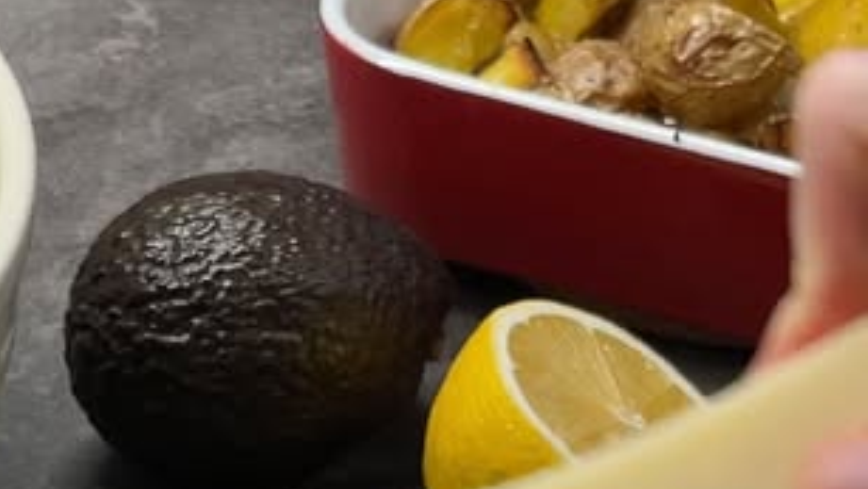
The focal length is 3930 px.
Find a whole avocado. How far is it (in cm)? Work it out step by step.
Position in the image: (250, 326)
Edge pixels: (66, 357), (450, 295)
Apparent span = sqrt((450 - 66)**2 + (357 - 295)**2) = 389 px
Real span ~ 9.9 cm
Depth = focal length * real span / apparent span = 3930 * 9.9 / 389 = 100.0 cm
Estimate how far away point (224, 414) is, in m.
0.995
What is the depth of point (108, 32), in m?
1.209
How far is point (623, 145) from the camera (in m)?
1.013
